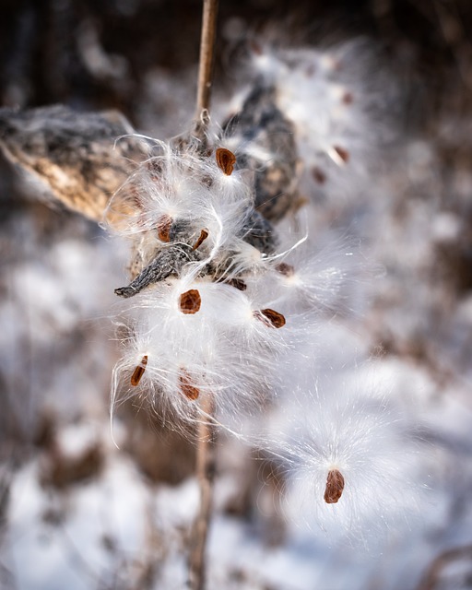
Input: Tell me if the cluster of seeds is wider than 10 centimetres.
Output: no
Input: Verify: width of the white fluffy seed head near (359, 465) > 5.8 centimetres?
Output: no
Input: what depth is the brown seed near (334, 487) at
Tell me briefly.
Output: That's 11.7 centimetres.
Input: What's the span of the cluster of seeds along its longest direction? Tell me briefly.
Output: Estimated 7.9 centimetres.
